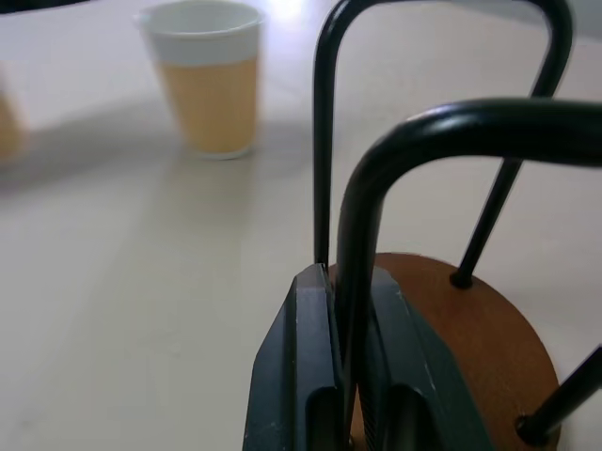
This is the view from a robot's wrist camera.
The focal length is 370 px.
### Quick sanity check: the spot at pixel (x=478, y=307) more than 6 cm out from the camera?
yes

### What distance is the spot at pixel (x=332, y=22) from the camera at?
~7.9 cm

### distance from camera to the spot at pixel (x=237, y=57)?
~22.6 cm

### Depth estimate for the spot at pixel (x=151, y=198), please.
~23.3 cm

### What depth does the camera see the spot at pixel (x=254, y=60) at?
~23.9 cm

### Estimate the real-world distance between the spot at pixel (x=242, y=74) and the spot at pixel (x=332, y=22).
~17.0 cm

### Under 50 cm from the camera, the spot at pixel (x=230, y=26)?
yes

